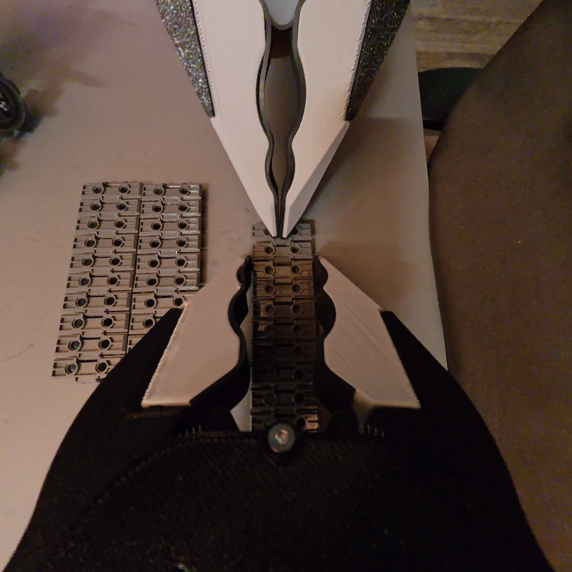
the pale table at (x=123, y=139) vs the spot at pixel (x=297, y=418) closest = the spot at pixel (x=297, y=418)
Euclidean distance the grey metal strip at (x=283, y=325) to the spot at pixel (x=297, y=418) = 2.0 inches
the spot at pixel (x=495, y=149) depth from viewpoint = 5.7 inches
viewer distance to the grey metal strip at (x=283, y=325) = 5.5 inches
